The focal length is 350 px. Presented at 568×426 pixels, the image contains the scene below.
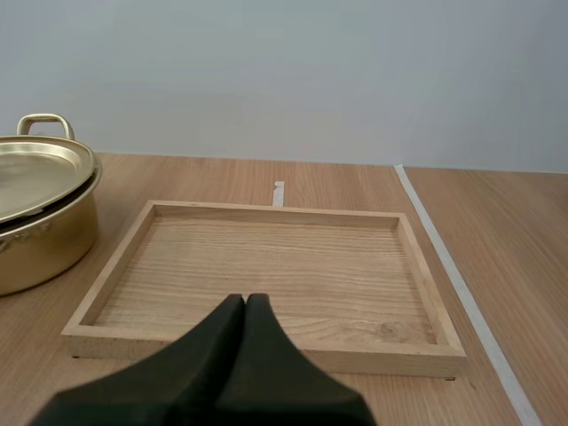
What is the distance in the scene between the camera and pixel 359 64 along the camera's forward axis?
40.0 centimetres

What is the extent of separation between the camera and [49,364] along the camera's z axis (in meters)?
0.225

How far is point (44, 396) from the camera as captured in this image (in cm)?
20.9

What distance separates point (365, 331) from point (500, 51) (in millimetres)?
357

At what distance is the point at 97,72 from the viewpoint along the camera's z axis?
415 millimetres

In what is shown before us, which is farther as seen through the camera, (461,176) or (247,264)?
(461,176)

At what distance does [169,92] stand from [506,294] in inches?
16.66

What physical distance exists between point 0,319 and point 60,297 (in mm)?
39

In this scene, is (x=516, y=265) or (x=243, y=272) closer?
(x=243, y=272)

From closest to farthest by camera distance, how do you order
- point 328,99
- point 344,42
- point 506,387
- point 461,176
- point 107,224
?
point 506,387 < point 107,224 < point 344,42 < point 328,99 < point 461,176

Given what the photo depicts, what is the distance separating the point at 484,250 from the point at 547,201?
0.505ft

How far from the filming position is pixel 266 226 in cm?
34.2

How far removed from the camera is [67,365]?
0.225 m

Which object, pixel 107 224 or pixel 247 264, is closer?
pixel 247 264

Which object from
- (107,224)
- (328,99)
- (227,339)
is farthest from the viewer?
(328,99)

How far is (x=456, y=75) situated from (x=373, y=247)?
9.59 inches

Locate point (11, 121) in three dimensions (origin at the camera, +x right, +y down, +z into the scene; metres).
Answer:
(-0.368, -0.128, 0.456)

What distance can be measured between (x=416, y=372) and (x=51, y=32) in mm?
502

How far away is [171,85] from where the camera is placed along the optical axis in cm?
42.2

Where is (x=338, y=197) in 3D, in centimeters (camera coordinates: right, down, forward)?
(6.2, -2.2, 40.7)

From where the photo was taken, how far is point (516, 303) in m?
0.282

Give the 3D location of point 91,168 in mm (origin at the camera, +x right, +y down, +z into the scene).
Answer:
(-166, -41, 291)

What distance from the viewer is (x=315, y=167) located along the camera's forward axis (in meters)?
0.465
